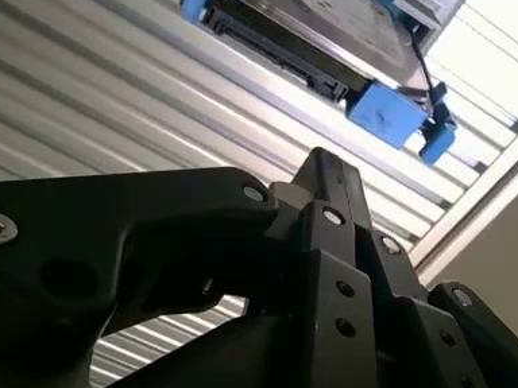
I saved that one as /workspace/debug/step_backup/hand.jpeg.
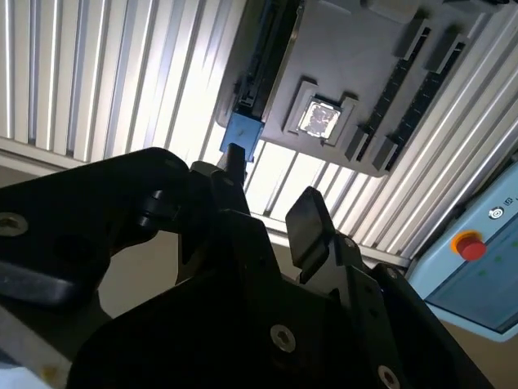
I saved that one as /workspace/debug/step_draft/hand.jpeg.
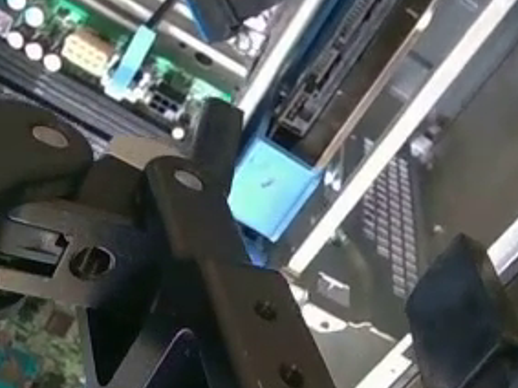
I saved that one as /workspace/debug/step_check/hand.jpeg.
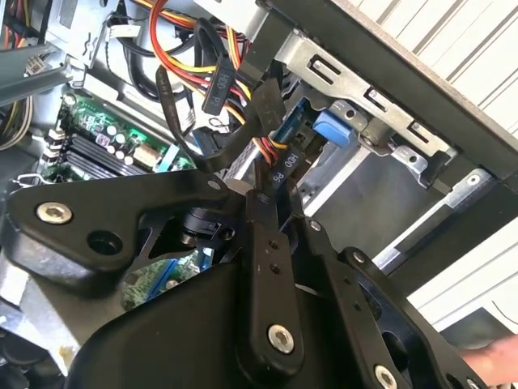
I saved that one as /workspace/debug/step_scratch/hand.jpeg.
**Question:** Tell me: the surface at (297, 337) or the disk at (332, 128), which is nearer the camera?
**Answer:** the surface at (297, 337)

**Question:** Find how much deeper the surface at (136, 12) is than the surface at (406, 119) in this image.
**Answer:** 137 mm

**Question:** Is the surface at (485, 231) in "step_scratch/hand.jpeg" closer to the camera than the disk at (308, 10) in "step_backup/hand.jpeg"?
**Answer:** yes

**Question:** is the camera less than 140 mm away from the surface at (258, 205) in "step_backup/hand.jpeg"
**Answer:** yes

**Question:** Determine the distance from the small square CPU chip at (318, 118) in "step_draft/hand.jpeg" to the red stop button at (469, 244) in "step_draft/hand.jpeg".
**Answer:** 241 mm

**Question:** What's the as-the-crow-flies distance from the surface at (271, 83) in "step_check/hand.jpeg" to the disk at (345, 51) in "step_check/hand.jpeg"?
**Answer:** 24 mm

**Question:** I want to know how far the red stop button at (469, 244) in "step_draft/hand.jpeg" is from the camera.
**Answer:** 383 mm

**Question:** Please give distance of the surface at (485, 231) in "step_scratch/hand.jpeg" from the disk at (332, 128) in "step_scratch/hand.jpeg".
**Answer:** 83 mm

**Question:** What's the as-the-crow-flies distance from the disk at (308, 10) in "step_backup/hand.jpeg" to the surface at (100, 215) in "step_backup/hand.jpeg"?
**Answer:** 158 mm

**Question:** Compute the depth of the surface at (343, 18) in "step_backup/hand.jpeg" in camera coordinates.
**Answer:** 233 mm

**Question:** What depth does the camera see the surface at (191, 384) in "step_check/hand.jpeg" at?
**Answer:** 90 mm

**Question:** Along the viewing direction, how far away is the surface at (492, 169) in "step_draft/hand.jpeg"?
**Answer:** 386 mm

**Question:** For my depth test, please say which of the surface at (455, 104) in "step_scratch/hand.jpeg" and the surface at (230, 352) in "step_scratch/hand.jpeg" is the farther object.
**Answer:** the surface at (455, 104) in "step_scratch/hand.jpeg"

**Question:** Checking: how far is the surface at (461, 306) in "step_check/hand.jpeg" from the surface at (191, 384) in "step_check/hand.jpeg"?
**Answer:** 70 mm

